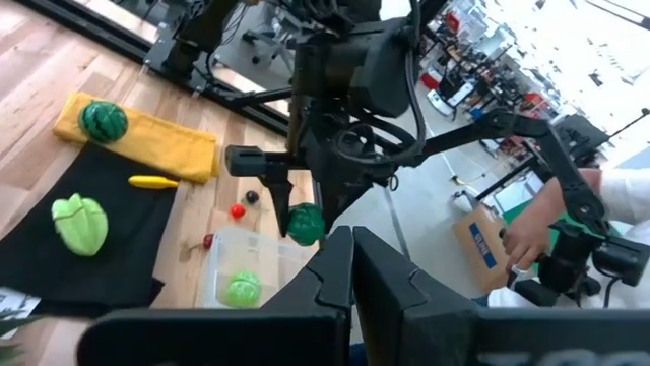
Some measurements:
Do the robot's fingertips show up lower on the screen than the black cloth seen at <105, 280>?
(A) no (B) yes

A

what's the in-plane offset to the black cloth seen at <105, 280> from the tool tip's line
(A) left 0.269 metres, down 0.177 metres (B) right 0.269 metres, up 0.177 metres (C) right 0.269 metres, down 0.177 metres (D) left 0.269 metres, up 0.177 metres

A

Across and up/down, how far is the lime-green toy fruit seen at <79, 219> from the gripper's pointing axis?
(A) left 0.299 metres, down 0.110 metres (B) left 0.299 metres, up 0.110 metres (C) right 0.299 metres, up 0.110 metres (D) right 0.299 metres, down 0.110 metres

A

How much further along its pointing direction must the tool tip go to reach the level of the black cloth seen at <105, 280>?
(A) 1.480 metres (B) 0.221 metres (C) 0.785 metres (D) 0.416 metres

B

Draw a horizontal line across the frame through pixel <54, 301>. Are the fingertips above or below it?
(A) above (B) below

A

